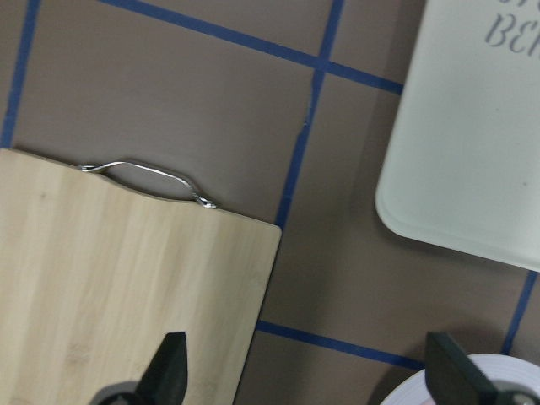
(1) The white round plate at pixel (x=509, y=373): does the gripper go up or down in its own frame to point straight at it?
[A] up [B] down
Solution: B
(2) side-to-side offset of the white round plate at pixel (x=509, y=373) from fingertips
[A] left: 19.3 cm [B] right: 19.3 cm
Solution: B
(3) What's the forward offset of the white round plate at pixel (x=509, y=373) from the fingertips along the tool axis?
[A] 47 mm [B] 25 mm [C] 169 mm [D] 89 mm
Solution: C
